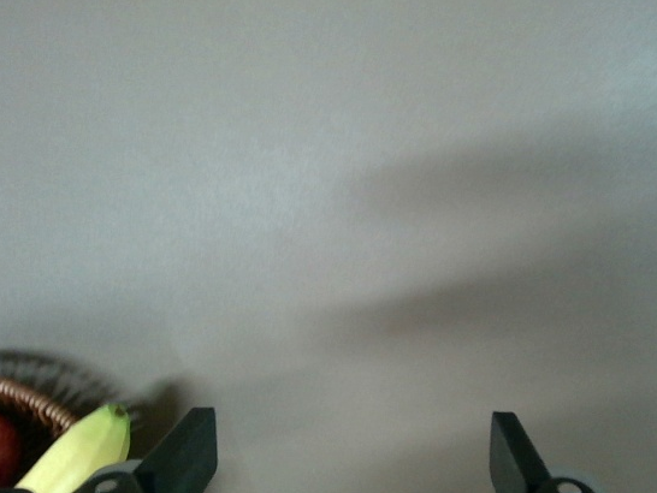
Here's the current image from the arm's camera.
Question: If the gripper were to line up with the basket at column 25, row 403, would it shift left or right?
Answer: left

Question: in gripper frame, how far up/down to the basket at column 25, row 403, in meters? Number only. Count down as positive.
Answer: 0.025

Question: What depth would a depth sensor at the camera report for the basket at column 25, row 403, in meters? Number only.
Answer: 0.259

